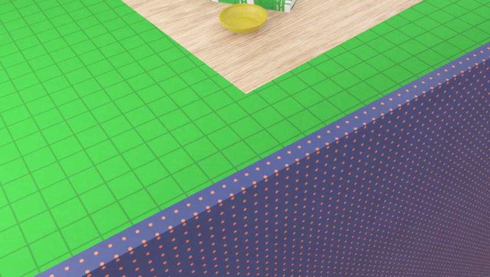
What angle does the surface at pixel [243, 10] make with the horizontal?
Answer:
51 degrees.
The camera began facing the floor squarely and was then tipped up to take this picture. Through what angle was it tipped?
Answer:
47 degrees.
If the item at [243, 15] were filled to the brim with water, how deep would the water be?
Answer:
0.017 m.
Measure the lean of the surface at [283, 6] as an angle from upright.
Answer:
1 degree.
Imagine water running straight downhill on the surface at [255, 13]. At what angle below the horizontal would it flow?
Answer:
47 degrees.
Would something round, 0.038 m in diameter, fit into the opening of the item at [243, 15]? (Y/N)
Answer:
Y.
